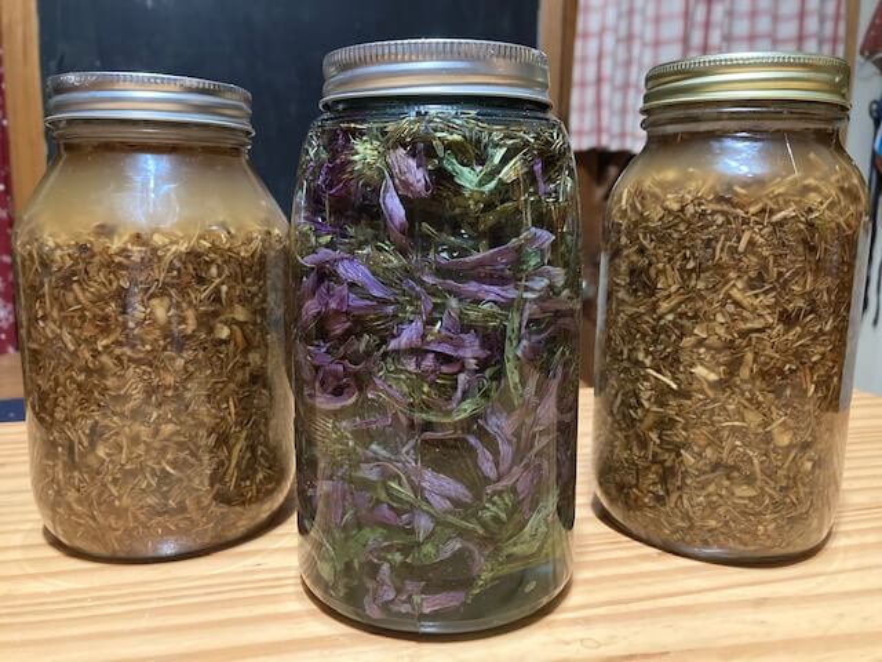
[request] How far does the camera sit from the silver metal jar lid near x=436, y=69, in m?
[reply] Measured from the camera, the silver metal jar lid near x=436, y=69 is 0.393 metres away.
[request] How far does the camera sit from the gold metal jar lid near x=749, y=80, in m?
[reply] Measured from the camera, the gold metal jar lid near x=749, y=80 is 0.439 metres away.
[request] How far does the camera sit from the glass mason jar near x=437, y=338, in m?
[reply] Measured from the camera, the glass mason jar near x=437, y=338 is 0.399 metres away.
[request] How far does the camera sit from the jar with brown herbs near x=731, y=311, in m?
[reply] Measured from the camera, the jar with brown herbs near x=731, y=311 is 0.449 metres away.
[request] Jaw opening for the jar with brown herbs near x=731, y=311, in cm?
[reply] Side to side, the width of the jar with brown herbs near x=731, y=311 is about 9.1 centimetres.
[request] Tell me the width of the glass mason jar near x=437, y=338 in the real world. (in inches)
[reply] The real-world width of the glass mason jar near x=437, y=338 is close to 3.6 inches.
